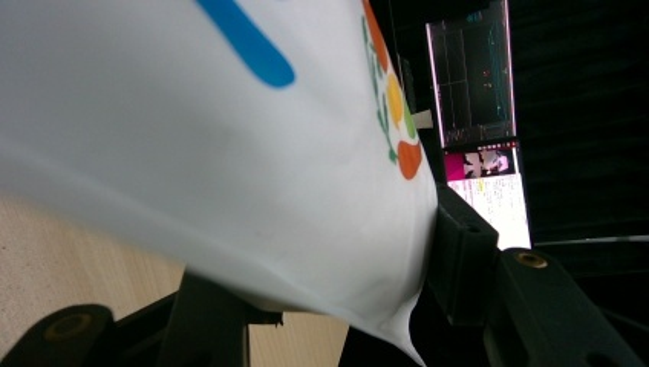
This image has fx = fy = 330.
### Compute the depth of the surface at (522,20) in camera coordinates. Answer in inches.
roughly 78 inches

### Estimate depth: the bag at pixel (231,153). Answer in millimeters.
roughly 53 millimeters

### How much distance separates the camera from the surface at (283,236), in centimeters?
roughly 6 centimeters

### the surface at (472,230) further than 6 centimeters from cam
yes

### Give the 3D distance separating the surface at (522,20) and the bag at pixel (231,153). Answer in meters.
roughly 2.47 meters

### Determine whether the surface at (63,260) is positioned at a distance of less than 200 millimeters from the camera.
yes

